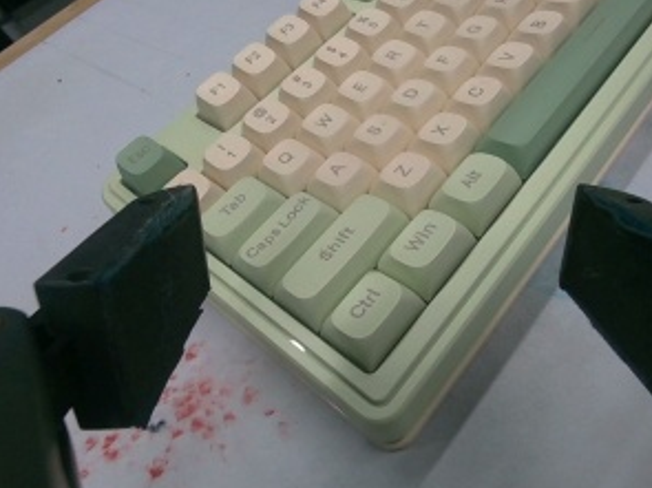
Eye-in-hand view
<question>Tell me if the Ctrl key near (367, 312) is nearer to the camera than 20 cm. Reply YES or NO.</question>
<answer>YES</answer>
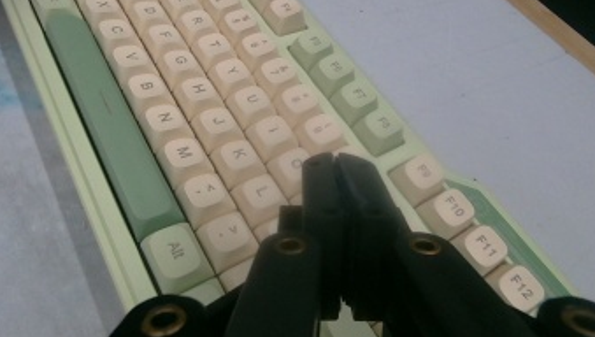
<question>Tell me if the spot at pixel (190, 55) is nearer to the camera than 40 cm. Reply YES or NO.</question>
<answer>YES</answer>
